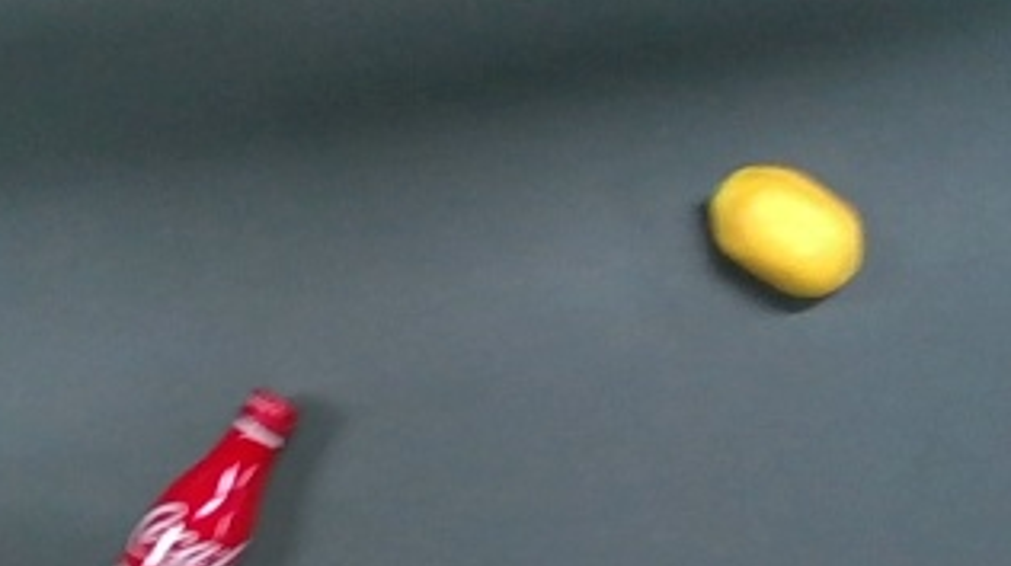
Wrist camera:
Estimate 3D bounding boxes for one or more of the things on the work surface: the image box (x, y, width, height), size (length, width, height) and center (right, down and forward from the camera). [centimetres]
- yellow lemon: [707, 166, 157, 131]; [7.8, 5.7, 4.5]; [14.6, -2.5, 66.7] cm

